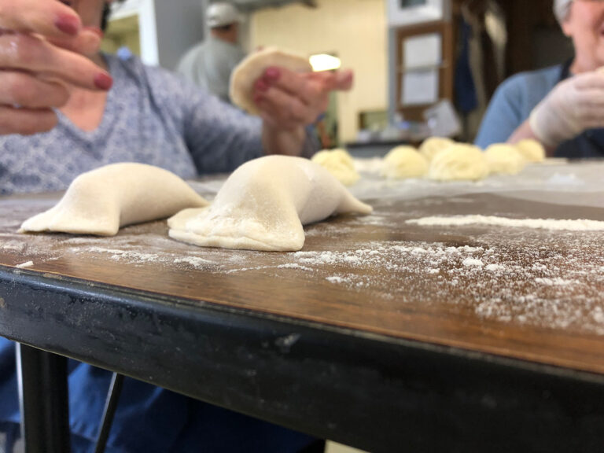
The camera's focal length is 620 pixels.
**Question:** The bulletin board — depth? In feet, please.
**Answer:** 12.2 feet

